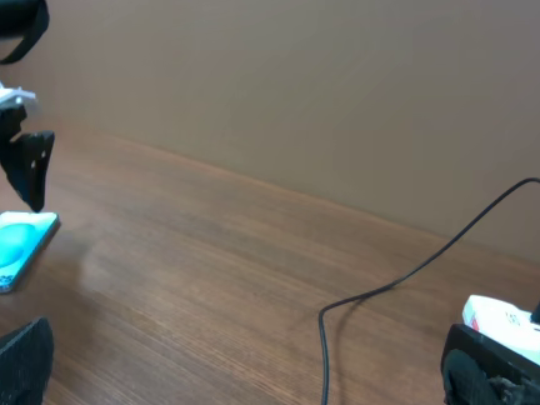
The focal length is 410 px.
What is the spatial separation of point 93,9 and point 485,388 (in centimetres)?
83.7

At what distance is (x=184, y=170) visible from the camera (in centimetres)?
68.3

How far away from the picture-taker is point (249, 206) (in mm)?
596

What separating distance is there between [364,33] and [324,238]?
279 mm

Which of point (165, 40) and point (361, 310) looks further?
point (165, 40)

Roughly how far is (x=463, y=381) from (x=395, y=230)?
517 millimetres

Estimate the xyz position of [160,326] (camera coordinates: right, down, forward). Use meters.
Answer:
(-0.097, 0.110, 0.356)

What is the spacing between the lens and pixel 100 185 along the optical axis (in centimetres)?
59.0

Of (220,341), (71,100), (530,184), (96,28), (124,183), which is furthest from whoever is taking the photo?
(71,100)

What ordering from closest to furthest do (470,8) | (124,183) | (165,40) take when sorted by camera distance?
(470,8)
(124,183)
(165,40)

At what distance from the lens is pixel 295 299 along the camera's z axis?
0.418 meters

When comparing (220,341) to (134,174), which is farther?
(134,174)

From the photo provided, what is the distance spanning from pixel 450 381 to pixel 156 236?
43.0 cm

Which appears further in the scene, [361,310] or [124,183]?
[124,183]

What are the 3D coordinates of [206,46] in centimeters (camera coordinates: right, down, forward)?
(-10.4, -25.4, 65.1)

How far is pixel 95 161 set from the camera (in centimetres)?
67.2

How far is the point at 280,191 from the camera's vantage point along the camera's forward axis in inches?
25.94

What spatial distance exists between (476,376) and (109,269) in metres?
0.393

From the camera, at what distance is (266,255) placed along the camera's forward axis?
1.585ft

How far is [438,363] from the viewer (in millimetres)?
366

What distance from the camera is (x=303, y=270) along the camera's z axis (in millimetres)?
467

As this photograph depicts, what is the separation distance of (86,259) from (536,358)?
1.315 ft

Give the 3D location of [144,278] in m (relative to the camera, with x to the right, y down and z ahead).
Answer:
(-0.129, 0.078, 0.412)
